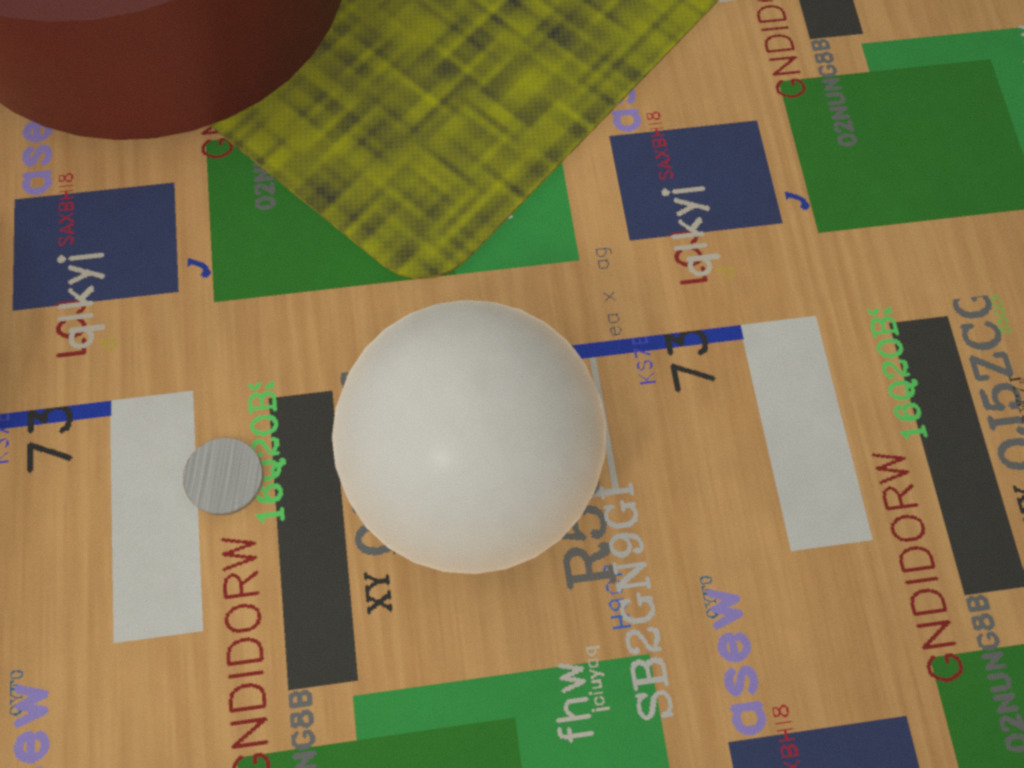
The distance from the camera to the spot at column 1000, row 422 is 26.8 cm.
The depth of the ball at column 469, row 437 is 20.4 cm.
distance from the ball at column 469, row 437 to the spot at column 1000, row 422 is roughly 14.4 cm
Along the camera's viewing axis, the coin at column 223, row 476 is 25.6 cm out.
